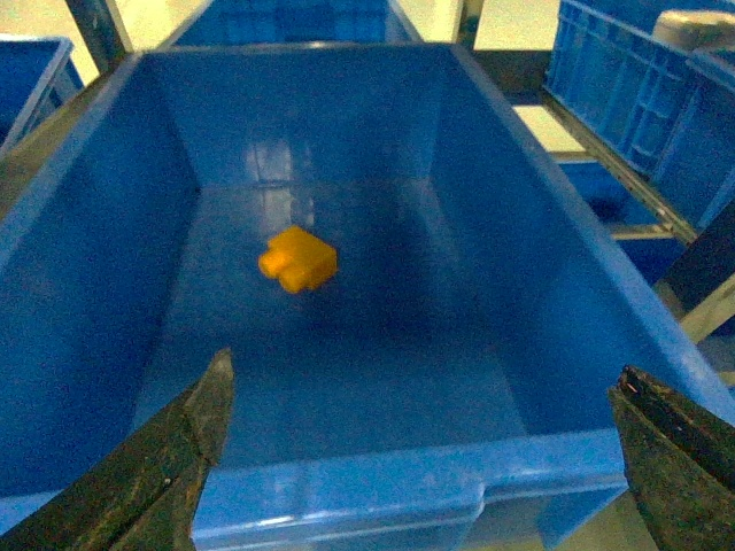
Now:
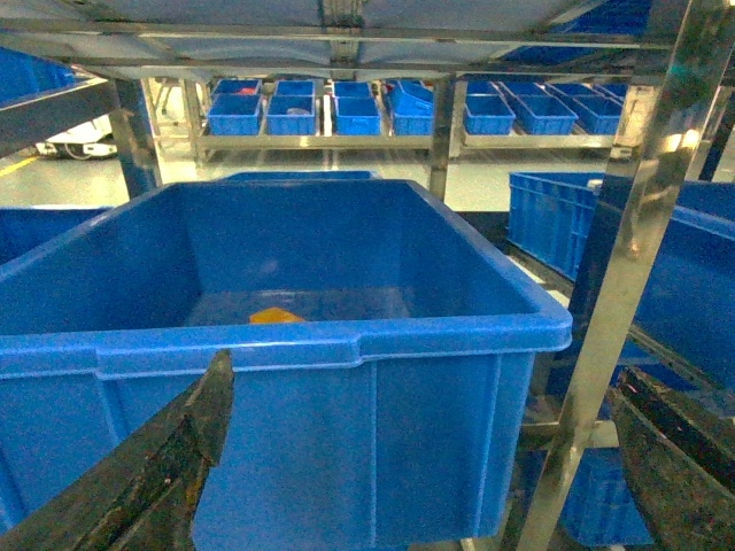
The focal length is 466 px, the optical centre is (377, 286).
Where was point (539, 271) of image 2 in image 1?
[580, 135]
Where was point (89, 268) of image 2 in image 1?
[68, 238]
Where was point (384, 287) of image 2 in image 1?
[413, 178]
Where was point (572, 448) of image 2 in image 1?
hidden
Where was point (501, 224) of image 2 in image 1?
[539, 66]
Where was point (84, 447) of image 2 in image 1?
out of view
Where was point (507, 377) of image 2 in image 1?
hidden
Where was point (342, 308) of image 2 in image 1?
[368, 211]
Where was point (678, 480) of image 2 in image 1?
on the gripper
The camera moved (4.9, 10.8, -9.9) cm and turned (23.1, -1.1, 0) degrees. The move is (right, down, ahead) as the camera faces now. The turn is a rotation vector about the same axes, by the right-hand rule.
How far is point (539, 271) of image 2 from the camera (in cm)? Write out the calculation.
In image 1: (580, 135)
Lens distortion: small
With the camera's turn undone = (580, 135) rotated by (-23.1, 1.1, 0) degrees = (581, 328)
Disparity in y = 328 - 271 = 57 px
Pixels from centre = 328 - 286 = 42 px
Depth = (focal length * move down - pixels from centre * move ahead) / disparity = (466 * 10.8 - 42 * (-9.9)) / 57 = (5032.8 - (-415.8)) / 57 = 5448.6 / 57 = 95.6 cm
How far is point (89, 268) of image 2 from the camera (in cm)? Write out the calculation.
In image 1: (68, 238)
Lens distortion: small
With the camera's turn undone = (68, 238) rotated by (-23.1, 1.1, 0) degrees = (68, 430)
Disparity in y = 430 - 268 = 162 px
Pixels from centre = 430 - 286 = 144 px
Depth = (focal length * move down - pixels from centre * move ahead) / disparity = (466 * 10.8 - 144 * (-9.9)) / 162 = (5032.8 - (-1425.6)) / 162 = 6458.4 / 162 = 39.9 cm
